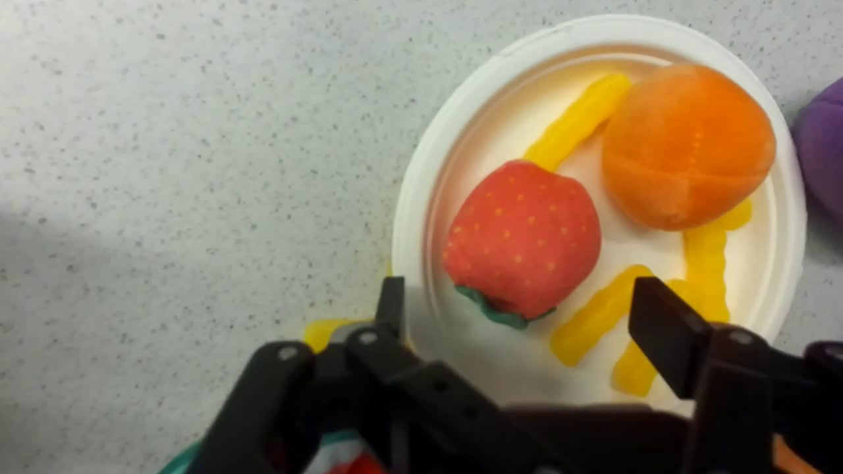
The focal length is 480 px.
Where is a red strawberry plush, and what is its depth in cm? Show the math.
Position in the image: (522, 249)
Opposite edges: (467, 295), (579, 183)
Size in the image = √((579 − 467)² + (295 − 183)²) = 158 px
Real size ≈ 5.3 cm
Distance = focal length × real size ÷ size in the image = 480 × 5.3 ÷ 158 = 16.1 cm
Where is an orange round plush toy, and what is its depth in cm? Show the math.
Position in the image: (689, 139)
Opposite edges: (628, 95), (736, 203)
Size in the image = √((736 − 628)² + (203 − 95)²) = 153 px
Real size ≈ 5.2 cm
Distance = focal length × real size ÷ size in the image = 480 × 5.2 ÷ 153 = 16.3 cm
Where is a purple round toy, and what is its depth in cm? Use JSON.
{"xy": [818, 137], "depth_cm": 18.7}
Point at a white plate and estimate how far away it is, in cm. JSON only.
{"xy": [519, 91], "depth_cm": 17.8}
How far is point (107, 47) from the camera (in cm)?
16.3
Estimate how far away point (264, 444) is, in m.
0.085
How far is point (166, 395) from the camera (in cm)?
18.4
